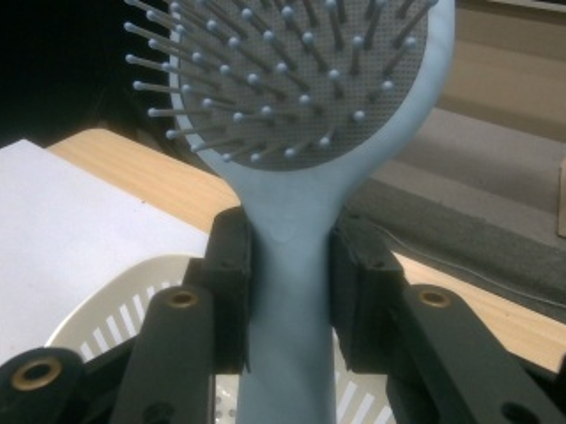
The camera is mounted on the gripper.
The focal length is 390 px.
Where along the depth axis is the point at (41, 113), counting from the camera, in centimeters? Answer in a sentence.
In this image, the depth of the point at (41, 113) is roughly 109.2 centimeters.
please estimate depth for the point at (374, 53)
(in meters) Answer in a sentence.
The point at (374, 53) sits 0.079 meters from the camera.
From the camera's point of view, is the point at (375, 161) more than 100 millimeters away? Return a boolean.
False
